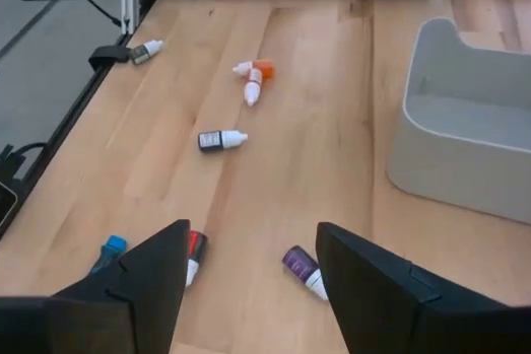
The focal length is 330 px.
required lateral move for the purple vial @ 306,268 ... Right.
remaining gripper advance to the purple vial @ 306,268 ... 0.104 m.
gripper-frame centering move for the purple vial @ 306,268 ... 0.045 m right, 0.091 m down.
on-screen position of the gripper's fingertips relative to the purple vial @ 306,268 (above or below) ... Above.
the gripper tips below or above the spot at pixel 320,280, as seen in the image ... Above.
